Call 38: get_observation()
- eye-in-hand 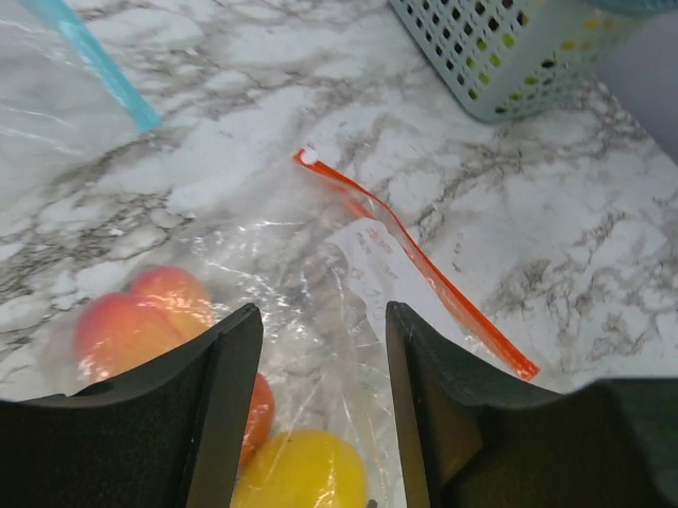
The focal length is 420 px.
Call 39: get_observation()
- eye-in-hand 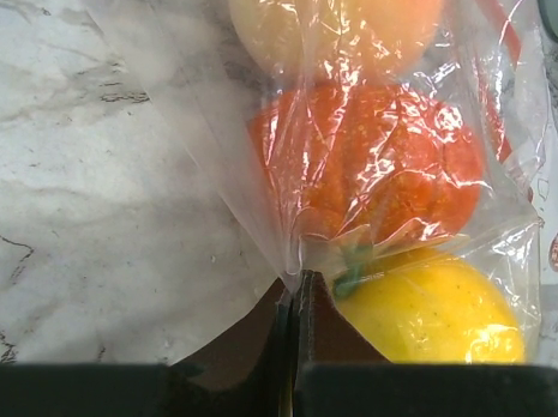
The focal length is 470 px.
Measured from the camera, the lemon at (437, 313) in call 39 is 14.0 cm away.
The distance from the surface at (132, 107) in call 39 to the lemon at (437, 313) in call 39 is 11.8 cm.
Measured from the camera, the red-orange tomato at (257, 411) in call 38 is 23.6 cm away.
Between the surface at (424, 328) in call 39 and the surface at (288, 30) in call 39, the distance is 9.7 cm.
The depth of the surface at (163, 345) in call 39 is 15.7 cm.
